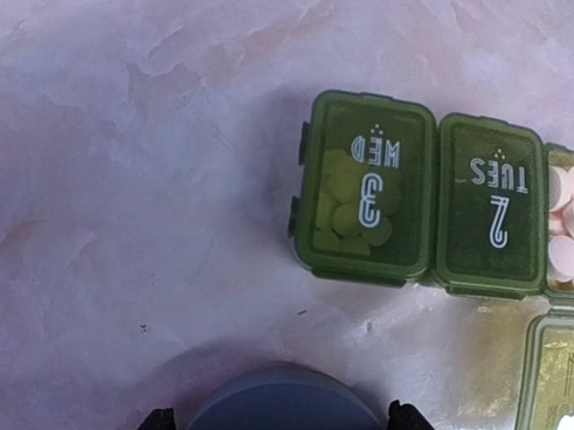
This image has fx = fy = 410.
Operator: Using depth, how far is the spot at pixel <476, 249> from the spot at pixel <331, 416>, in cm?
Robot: 4.8
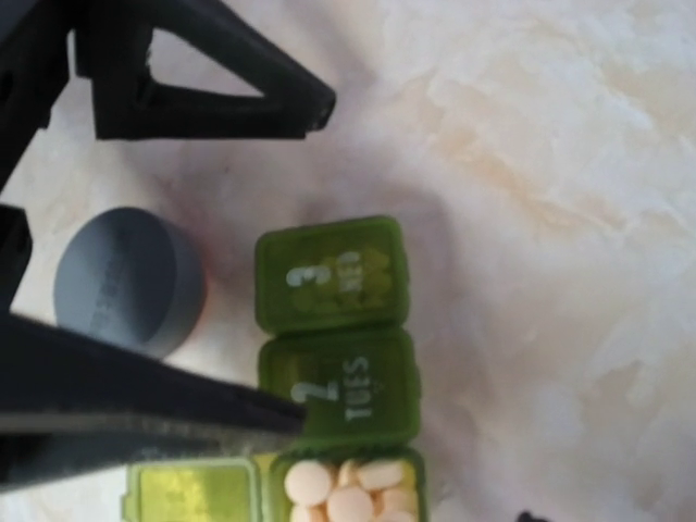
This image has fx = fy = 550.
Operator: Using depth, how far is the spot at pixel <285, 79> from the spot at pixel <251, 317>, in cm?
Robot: 7.3
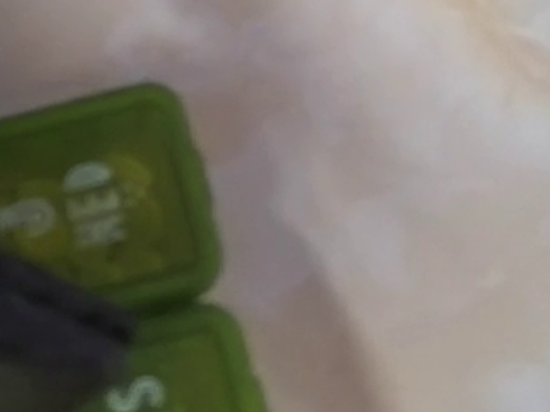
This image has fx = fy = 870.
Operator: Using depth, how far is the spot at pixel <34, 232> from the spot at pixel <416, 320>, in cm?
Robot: 5.8
